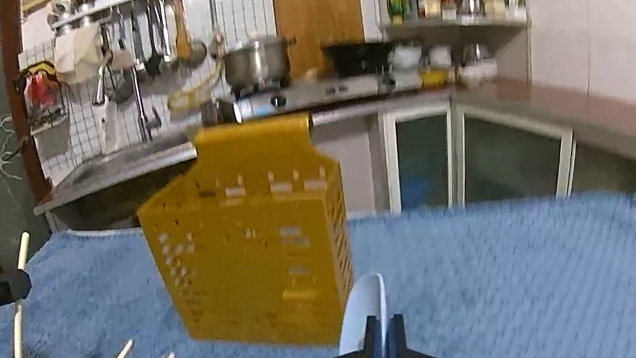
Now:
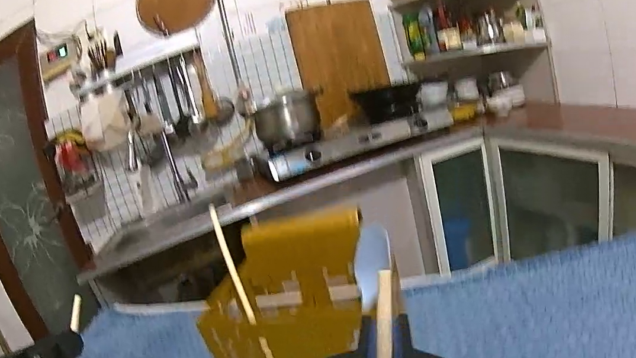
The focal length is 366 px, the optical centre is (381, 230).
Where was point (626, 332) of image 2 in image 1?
[571, 279]
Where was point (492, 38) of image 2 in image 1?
[472, 10]
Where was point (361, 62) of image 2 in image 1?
[338, 18]
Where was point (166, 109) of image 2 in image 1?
[139, 46]
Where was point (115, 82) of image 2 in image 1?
[92, 16]
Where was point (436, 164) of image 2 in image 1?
[399, 123]
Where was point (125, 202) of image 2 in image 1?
[89, 138]
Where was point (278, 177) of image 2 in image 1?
[241, 119]
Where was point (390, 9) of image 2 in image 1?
out of view
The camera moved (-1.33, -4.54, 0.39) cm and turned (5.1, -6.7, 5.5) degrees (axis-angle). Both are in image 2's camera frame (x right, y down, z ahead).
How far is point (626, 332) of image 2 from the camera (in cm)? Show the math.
Match in image 1: (571, 279)
Lens distortion: too large to triangulate
Depth by eye ≈ 29.4 cm
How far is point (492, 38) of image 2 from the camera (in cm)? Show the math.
Match in image 1: (472, 10)
Lens distortion: too large to triangulate
Depth by eye ≈ 145.0 cm
